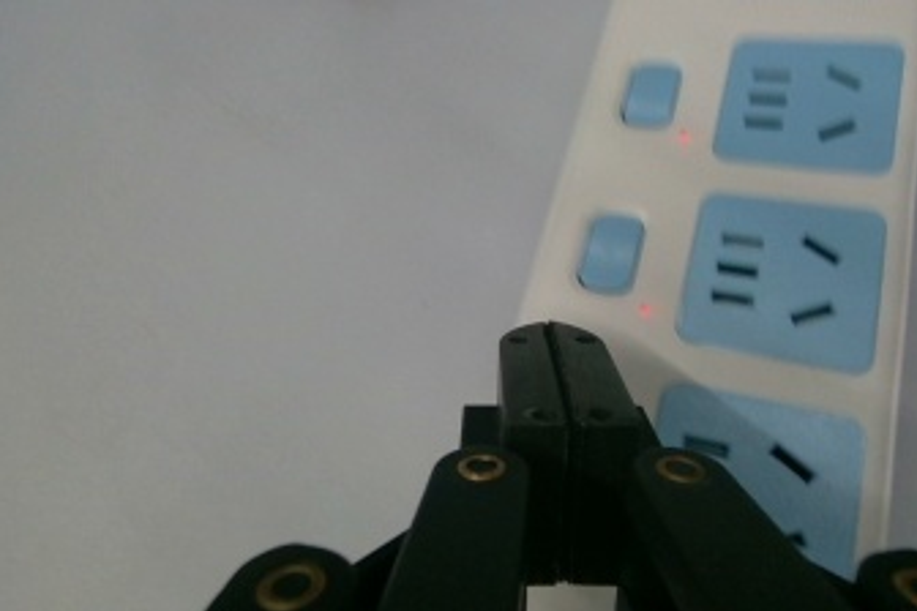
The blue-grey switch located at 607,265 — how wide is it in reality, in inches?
0.4
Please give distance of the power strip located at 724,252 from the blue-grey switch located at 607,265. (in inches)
0.9
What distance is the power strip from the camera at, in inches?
4.6
